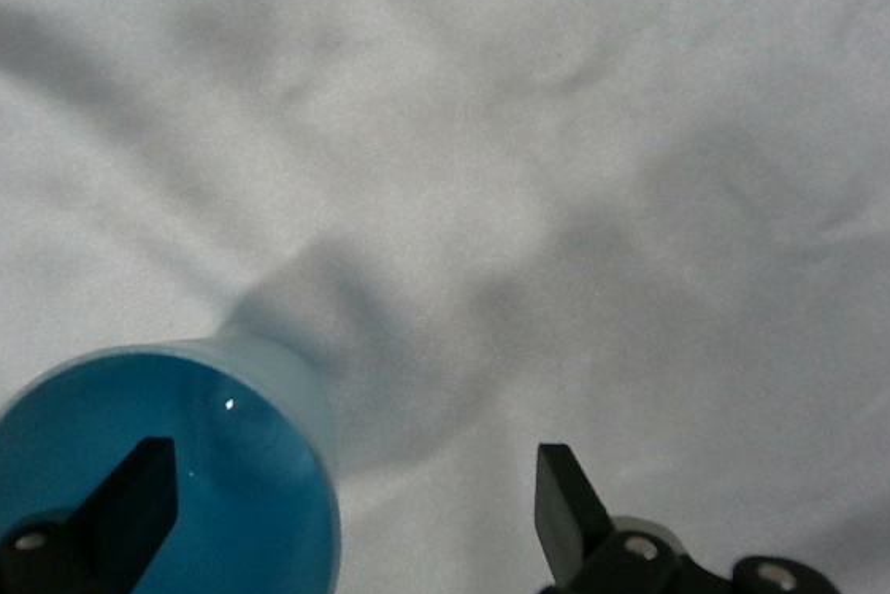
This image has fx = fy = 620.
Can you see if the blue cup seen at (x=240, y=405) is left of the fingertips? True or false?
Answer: True.
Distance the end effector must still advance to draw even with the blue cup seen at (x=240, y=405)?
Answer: About 1.5 inches, forward only.
